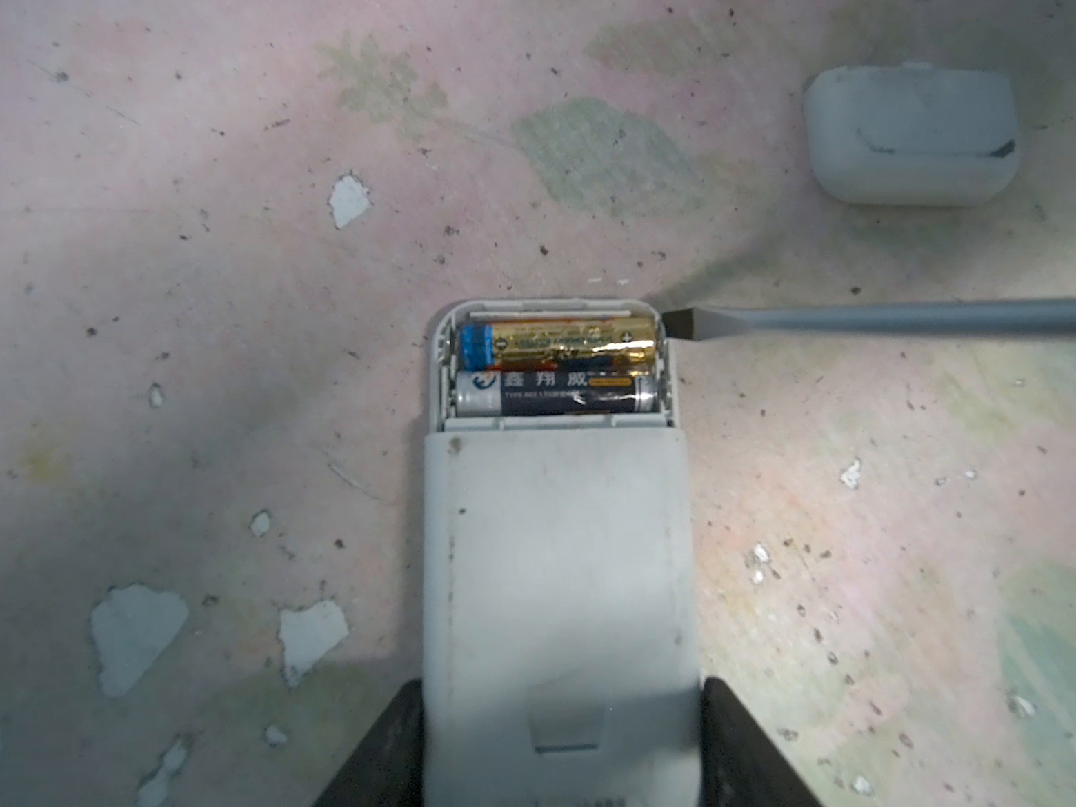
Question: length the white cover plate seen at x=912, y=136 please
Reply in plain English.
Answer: The estimated length of the white cover plate seen at x=912, y=136 is 5.3 centimetres.

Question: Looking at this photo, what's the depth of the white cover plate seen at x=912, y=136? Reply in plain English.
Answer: The white cover plate seen at x=912, y=136 has a depth from the camera of 11.8 centimetres.

